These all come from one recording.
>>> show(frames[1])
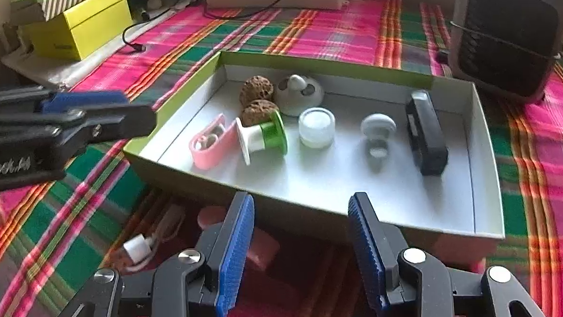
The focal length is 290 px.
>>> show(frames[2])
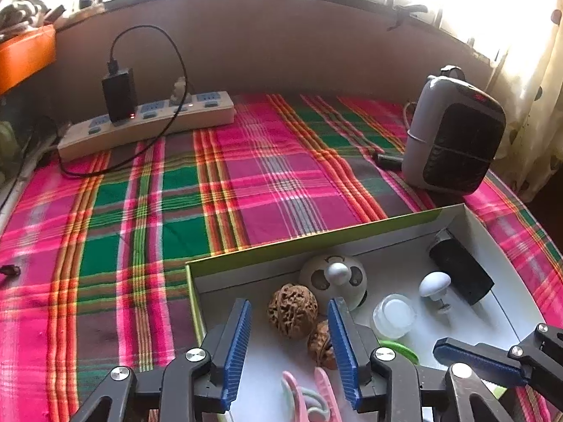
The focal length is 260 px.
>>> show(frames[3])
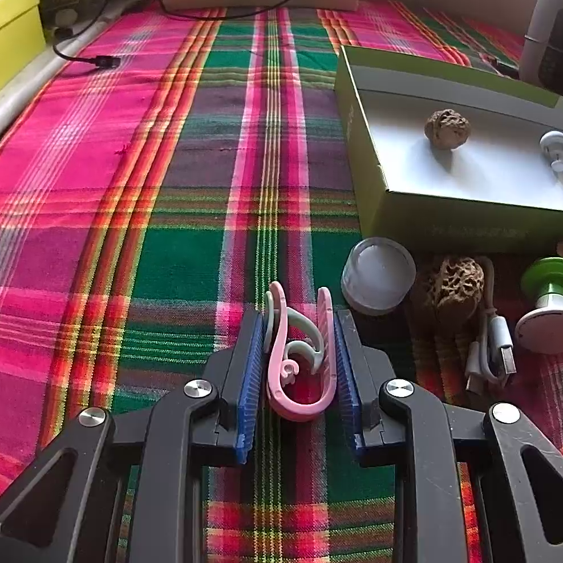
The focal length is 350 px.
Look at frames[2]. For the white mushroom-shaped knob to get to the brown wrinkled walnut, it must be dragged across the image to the left.
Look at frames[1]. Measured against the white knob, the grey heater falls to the right in the image.
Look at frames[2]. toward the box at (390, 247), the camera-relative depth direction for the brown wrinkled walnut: farther
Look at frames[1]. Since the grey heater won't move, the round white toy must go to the right in the image to meet it.
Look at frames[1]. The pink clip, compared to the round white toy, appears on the left side in the image.
